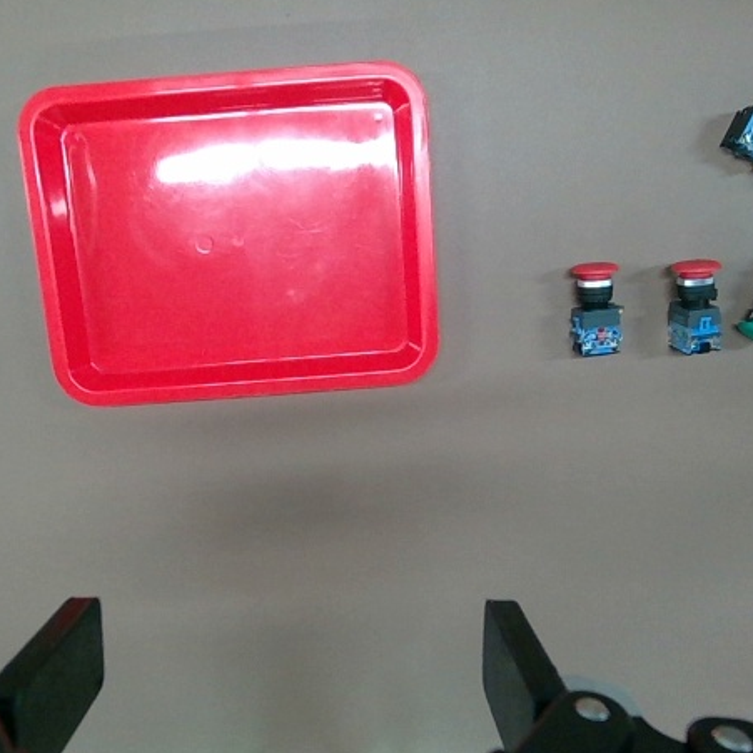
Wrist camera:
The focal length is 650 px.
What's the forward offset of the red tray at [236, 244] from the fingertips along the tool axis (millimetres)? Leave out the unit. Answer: 410
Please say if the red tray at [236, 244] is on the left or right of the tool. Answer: left
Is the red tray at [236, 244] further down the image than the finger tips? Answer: no
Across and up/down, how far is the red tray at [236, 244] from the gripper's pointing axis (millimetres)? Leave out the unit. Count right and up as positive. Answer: (-77, 135)
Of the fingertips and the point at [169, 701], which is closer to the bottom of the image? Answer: the point at [169, 701]
